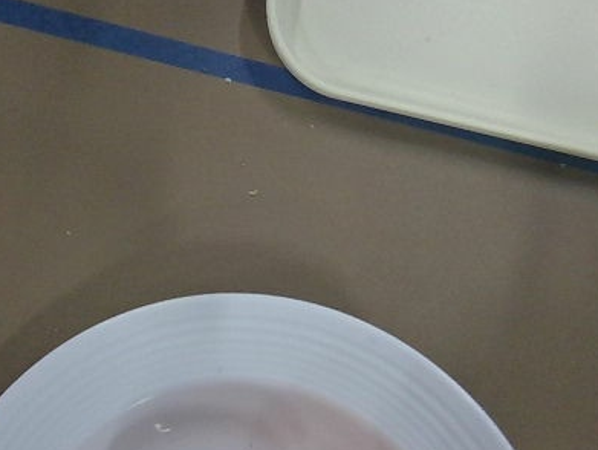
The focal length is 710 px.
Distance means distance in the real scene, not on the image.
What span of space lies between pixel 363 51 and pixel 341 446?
15.9 centimetres

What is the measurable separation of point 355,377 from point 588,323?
4.89 inches

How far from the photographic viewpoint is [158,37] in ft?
0.923

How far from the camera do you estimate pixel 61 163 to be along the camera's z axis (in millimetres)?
271

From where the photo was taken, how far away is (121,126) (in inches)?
10.91

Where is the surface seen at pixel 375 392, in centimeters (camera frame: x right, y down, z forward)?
(2.9, 6.3, 26.5)

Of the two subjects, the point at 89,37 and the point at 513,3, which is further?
the point at 513,3

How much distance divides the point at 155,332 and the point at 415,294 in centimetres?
11.5

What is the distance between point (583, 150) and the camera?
1.025ft

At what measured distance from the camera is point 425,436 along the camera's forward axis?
27.1cm

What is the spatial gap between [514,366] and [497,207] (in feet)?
0.229

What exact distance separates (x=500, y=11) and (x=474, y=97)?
3.9 cm

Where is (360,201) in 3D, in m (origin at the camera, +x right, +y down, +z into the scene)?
(0.025, -0.010, 0.299)

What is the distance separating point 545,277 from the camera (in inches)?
12.55

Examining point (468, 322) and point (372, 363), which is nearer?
point (372, 363)

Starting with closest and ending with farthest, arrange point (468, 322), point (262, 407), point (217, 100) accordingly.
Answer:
point (262, 407)
point (217, 100)
point (468, 322)

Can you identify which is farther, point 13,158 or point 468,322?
point 468,322

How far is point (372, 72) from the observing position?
299 millimetres

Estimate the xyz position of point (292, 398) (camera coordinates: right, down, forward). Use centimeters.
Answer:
(-0.2, 6.4, 26.1)

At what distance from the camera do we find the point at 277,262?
0.290 m

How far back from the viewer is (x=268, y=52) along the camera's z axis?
291mm

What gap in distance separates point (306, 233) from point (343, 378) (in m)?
0.064

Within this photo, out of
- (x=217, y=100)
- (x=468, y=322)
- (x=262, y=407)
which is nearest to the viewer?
(x=262, y=407)
